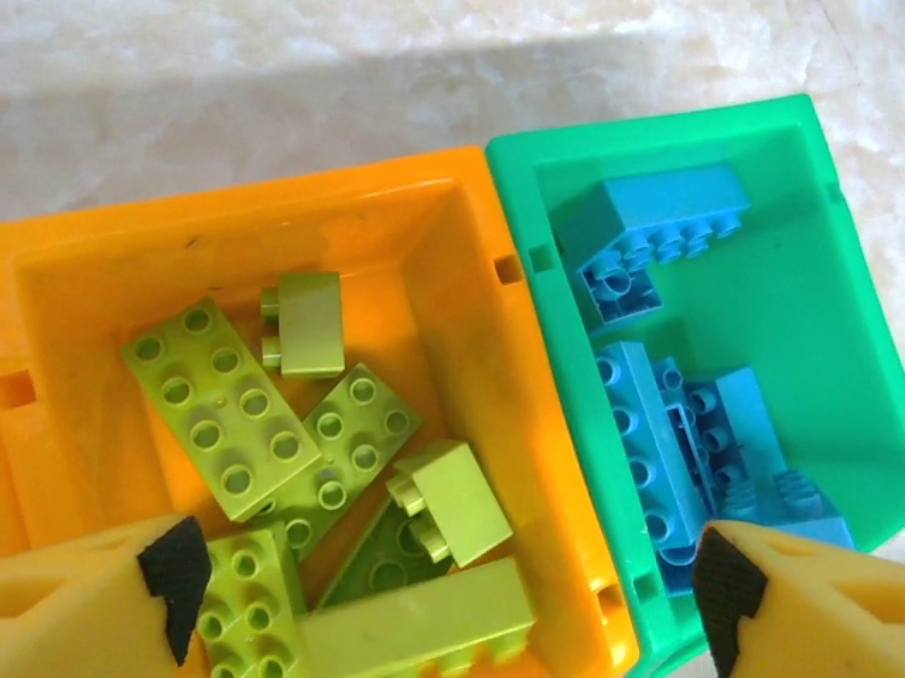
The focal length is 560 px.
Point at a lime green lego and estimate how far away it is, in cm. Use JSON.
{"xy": [246, 444], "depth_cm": 16.5}
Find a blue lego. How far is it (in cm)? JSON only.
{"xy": [673, 507], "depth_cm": 16.5}
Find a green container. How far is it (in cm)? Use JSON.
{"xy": [778, 300], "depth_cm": 20.4}
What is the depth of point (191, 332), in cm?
17.2
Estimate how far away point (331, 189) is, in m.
0.14
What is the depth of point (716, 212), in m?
0.19
